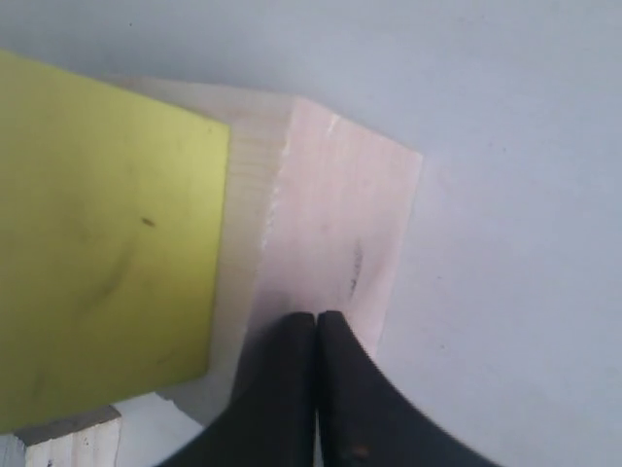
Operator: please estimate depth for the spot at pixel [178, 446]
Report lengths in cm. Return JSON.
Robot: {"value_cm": 23.0}
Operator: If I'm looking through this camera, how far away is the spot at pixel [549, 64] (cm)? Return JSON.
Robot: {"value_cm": 14.8}
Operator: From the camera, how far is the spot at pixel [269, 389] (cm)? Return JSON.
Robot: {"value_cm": 8.2}
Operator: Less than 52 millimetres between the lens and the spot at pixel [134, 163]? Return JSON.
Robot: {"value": false}
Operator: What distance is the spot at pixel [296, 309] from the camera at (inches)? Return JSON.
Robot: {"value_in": 4.6}
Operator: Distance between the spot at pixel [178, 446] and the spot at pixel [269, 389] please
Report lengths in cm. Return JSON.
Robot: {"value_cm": 17.8}
